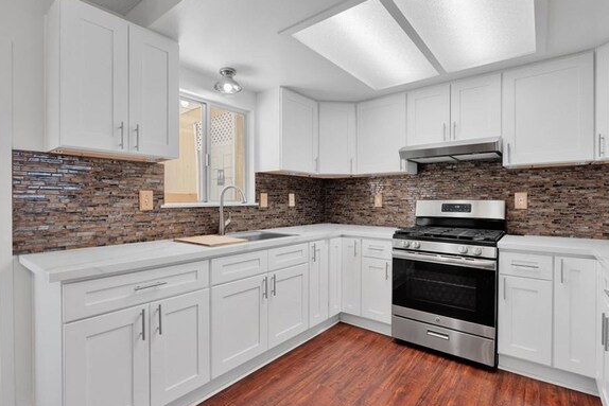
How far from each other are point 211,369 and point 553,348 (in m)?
2.16

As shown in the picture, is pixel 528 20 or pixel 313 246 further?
pixel 313 246

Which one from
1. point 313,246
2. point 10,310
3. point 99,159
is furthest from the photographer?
point 313,246

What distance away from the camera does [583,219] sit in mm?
2337

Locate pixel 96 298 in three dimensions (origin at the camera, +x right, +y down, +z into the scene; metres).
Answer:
(-0.93, 0.43, 1.46)

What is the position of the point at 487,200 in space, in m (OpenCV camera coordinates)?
(1.56, -0.02, 2.69)

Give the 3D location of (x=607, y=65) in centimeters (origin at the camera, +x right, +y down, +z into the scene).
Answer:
(192, -87, 198)

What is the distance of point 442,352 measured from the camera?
96.8 inches

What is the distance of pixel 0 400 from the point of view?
1.63m

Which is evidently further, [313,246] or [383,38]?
[313,246]

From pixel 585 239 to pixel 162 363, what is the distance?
293 centimetres

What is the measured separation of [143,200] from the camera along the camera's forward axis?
219 centimetres

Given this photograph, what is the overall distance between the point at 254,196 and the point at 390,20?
1.85 metres

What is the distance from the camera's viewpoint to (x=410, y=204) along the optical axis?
10.5ft

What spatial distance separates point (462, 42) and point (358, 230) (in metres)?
1.73

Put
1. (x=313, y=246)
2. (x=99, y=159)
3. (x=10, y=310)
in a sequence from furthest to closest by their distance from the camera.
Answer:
(x=313, y=246) → (x=99, y=159) → (x=10, y=310)

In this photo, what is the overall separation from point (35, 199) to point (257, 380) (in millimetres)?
1683

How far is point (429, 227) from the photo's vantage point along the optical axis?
295 cm

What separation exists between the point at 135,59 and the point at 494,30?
6.92 feet

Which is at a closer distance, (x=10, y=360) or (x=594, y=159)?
(x=10, y=360)

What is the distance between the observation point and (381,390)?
201 cm

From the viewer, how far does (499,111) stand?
8.06ft

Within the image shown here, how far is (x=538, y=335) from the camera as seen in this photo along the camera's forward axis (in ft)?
6.83
